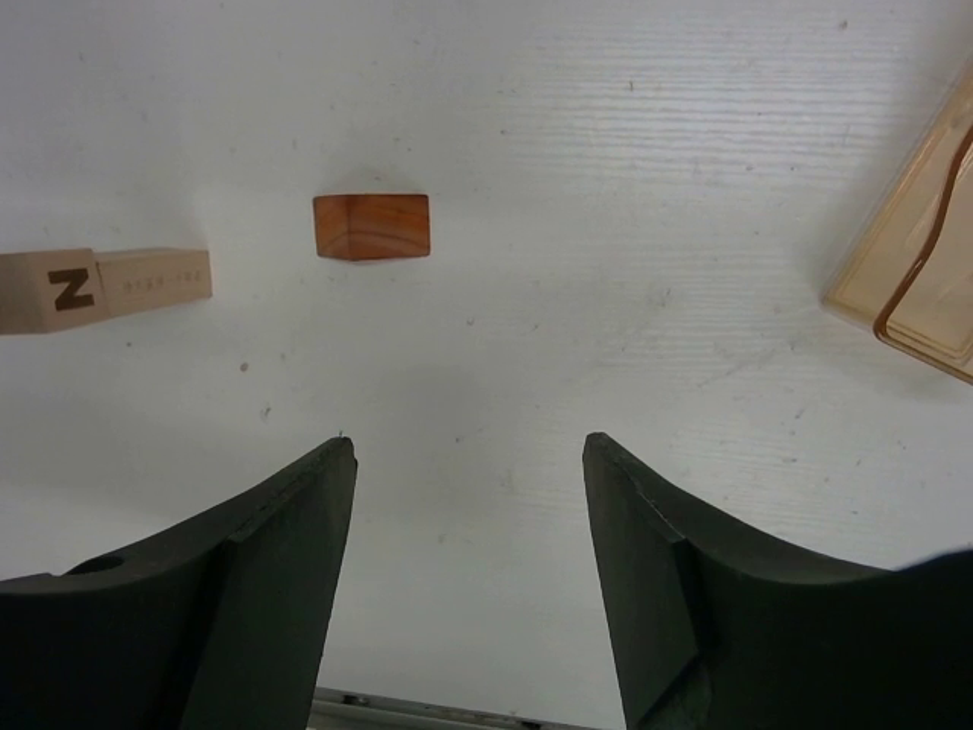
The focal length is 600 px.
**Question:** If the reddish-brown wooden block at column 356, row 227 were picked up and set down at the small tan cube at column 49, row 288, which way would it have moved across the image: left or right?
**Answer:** left

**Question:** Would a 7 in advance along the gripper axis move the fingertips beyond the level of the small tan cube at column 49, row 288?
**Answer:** yes

